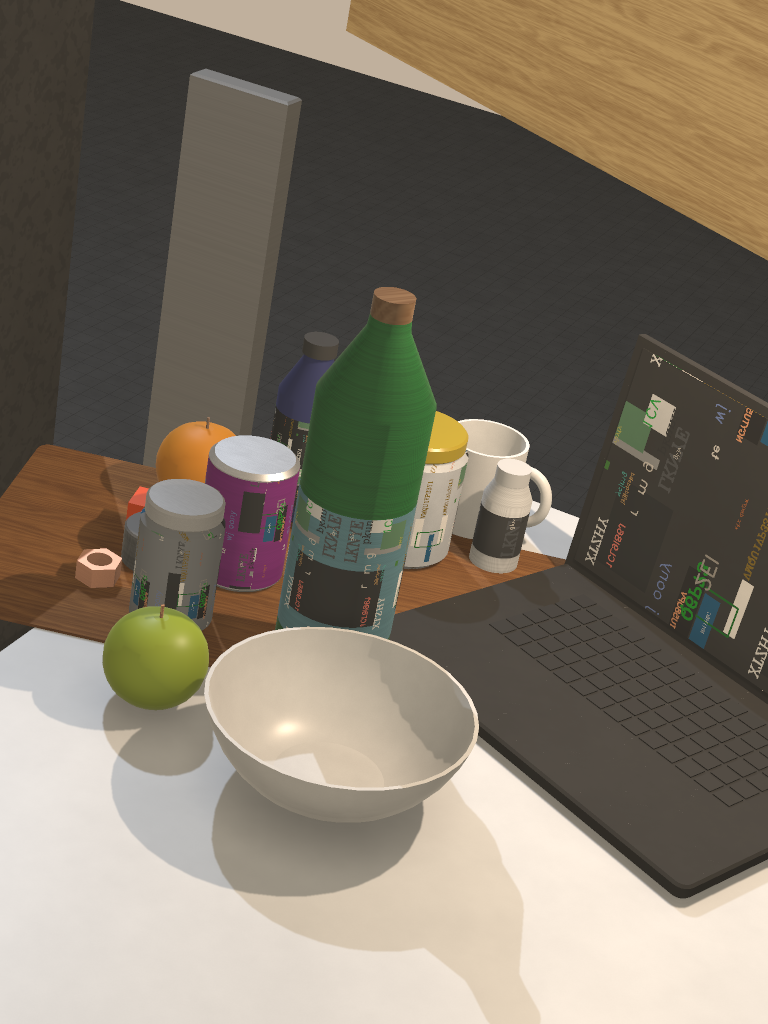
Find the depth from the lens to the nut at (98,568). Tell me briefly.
The camera is 1.45 metres from the nut at (98,568).
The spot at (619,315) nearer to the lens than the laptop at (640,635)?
No.
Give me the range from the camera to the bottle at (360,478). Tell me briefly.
The depth is 1.29 metres.
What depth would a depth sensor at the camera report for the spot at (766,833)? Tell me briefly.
1.30 metres or so.
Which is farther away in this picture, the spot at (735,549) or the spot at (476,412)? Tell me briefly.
That's the spot at (476,412).
